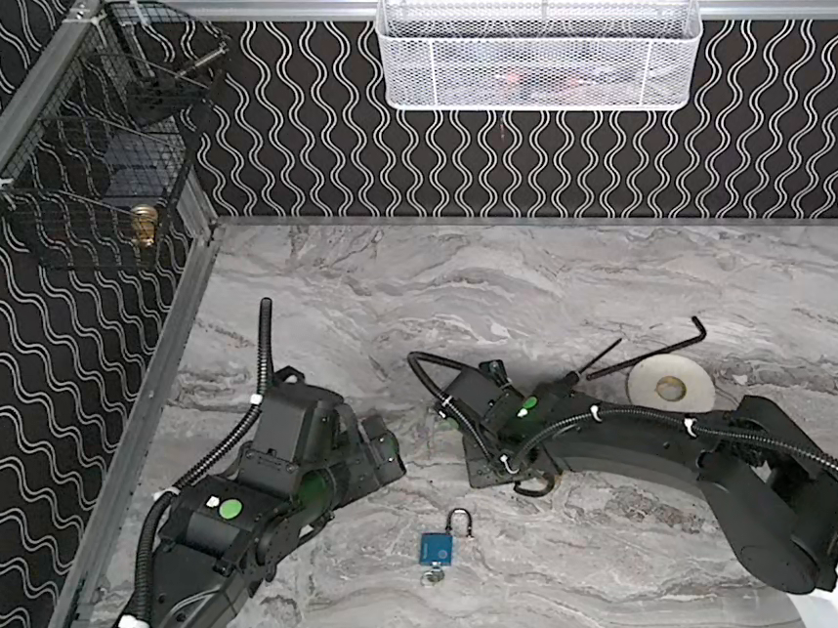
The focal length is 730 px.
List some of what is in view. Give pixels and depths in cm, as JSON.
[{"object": "blue padlock", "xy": [436, 549], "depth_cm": 87.1}]
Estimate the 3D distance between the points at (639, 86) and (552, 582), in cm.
61.2
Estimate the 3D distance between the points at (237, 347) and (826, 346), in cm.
86.2
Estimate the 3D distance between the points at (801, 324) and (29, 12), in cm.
108.3
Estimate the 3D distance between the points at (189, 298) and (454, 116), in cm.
50.3
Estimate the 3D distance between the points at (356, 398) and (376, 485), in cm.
33.7
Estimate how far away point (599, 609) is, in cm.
83.9
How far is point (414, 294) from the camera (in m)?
1.13
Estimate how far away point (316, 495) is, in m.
0.63
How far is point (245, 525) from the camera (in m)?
0.53
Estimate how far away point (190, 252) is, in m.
1.25
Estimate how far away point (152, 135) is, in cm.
93.9
